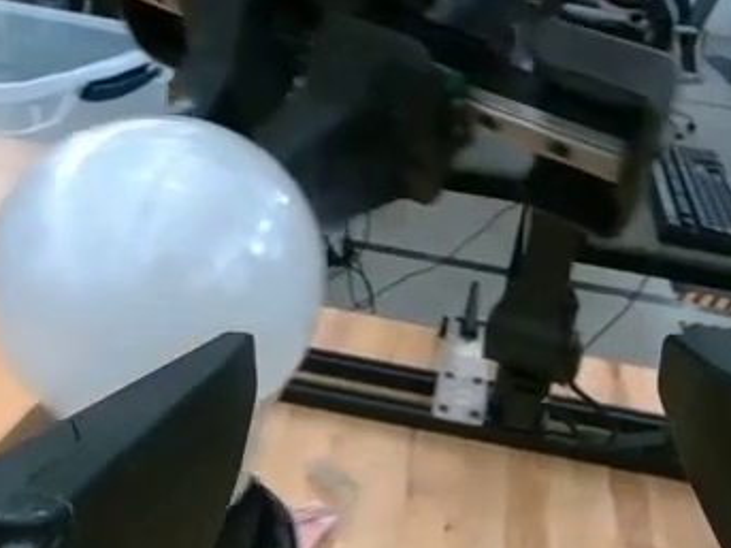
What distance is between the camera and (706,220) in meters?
0.986

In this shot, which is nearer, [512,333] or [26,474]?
[26,474]

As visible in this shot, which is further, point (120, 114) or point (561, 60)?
point (120, 114)

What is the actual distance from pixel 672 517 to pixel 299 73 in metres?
0.588

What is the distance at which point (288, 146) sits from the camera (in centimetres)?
19.6

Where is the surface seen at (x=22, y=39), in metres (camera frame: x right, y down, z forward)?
(-0.461, -0.316, 0.936)

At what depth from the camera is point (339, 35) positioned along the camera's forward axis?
198mm

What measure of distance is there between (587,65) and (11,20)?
96.4cm

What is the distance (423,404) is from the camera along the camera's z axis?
72.9cm

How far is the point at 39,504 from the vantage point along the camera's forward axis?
59 millimetres

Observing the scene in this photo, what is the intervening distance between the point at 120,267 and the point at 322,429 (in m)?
0.577

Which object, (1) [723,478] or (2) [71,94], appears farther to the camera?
(2) [71,94]

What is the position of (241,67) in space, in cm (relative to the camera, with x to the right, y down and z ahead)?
(-3.8, -6.4, 21.5)

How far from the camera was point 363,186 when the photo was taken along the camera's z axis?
8.57 inches

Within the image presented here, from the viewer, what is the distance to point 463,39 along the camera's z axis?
0.206 meters

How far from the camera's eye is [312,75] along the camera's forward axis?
0.204m
